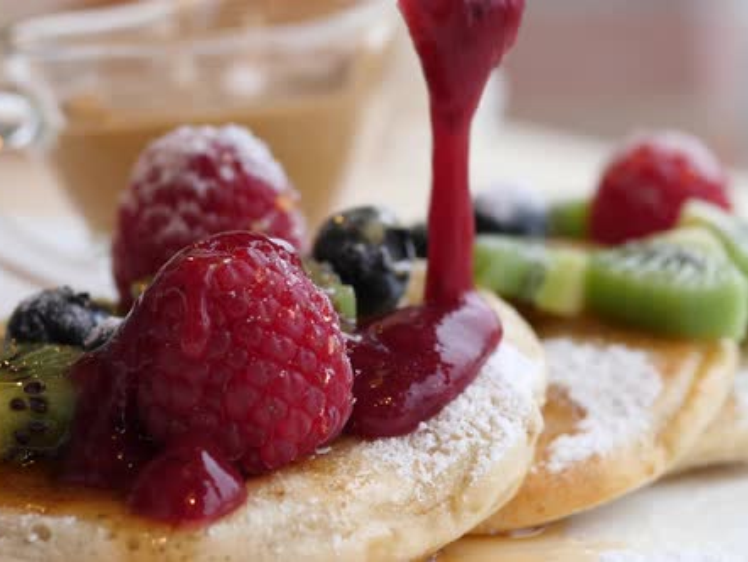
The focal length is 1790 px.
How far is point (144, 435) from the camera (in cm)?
17.7
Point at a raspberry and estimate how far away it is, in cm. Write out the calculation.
Pixel: (239, 352)
Edges: (166, 264), (317, 446)
Apparent size = √((317 − 166)² + (446 − 264)²) = 236 px
Actual size ≈ 2.3 cm
Depth = focal length × actual size ÷ apparent size = 1790 × 2.3 ÷ 236 = 17.4 cm
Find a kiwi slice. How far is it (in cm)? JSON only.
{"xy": [669, 290], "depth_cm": 22.5}
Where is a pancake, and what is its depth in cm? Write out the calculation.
Pixel: (615, 417)
Edges: (476, 532), (730, 342)
Apparent size = √((730 − 476)² + (532 − 342)²) = 317 px
Actual size ≈ 3.7 cm
Depth = focal length × actual size ÷ apparent size = 1790 × 3.7 ÷ 317 = 20.9 cm
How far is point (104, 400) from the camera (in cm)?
17.7
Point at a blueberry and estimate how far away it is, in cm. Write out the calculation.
Pixel: (368, 256)
Edges: (342, 212), (395, 305)
Apparent size = √((395 − 342)² + (305 − 212)²) = 107 px
Actual size ≈ 1.2 cm
Depth = focal length × actual size ÷ apparent size = 1790 × 1.2 ÷ 107 = 20.1 cm
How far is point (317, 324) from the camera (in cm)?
17.6
